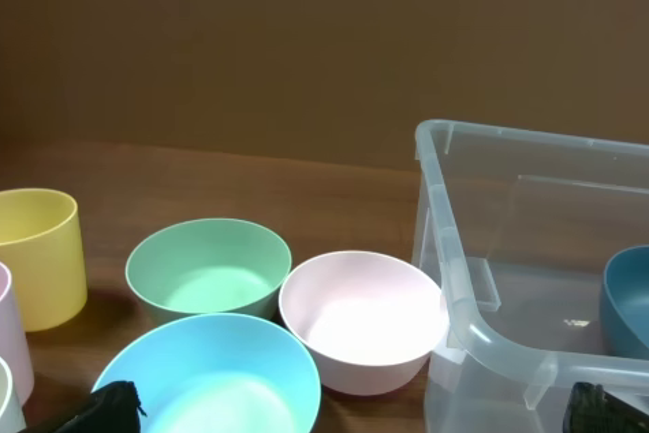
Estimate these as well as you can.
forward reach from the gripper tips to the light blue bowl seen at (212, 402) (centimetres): 13.8
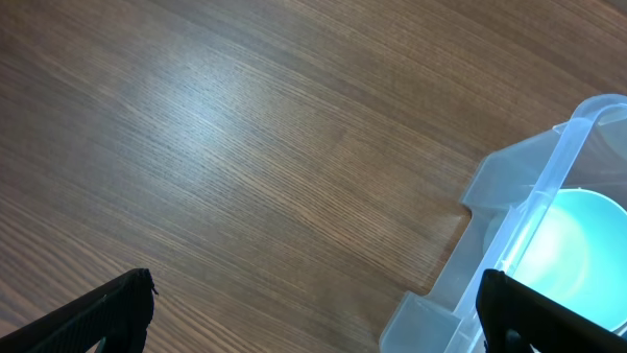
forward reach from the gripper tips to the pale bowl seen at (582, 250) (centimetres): 18.2
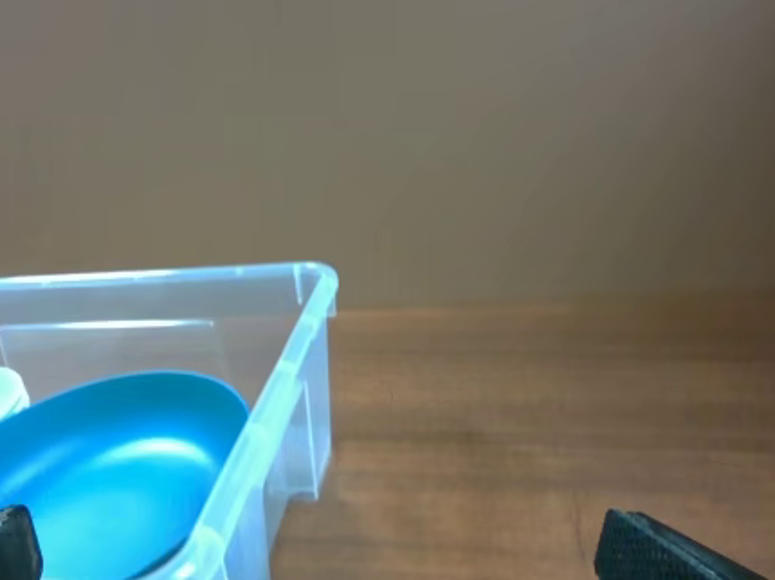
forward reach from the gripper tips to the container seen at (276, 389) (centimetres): 13.8
